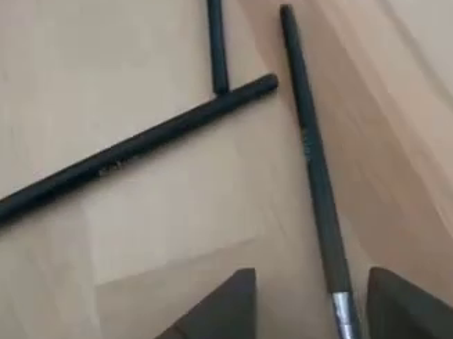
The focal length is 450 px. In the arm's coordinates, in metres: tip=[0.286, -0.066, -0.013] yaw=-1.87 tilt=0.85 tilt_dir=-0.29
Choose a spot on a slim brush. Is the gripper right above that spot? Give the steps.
Slim brush: pixel (317, 195)
Going straight down, the gripper lands at: (314, 295)
Gap right in the picture ≈ 0.002 m
Gap up in the picture ≈ 0.028 m
Picture right, in the arm's axes = (cos(yaw), sin(yaw)) = (cos(-1.87), sin(-1.87)) = (-0.295, -0.956)
Picture up, in the arm's axes = (-sin(yaw), cos(yaw)) = (0.956, -0.295)
Move = gap right × picture right + gap up × picture up = 0.002 × (-0.295, -0.956) + 0.028 × (0.956, -0.295) = (0.026, -0.010) m
Target = tip + move = (0.286, -0.066) + (0.026, -0.010) = (0.312, -0.076) m
Length of the move = √(0.026² + (-0.010)²) = 0.028 m
Lined up (within 0.02 m)? 0.028 ≥ 0.02, so no
